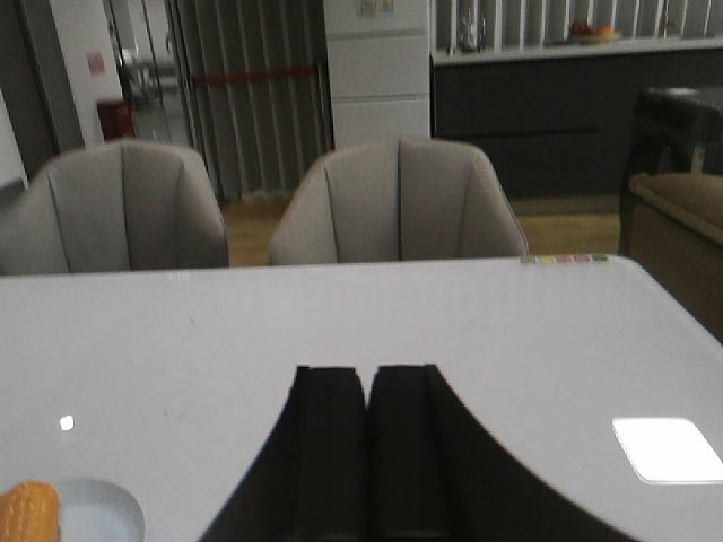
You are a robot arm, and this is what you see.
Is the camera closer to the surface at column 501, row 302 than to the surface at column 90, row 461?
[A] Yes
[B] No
B
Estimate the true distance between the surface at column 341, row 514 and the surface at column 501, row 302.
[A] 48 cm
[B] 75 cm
B
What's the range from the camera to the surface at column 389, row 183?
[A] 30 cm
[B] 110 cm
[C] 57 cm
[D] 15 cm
B
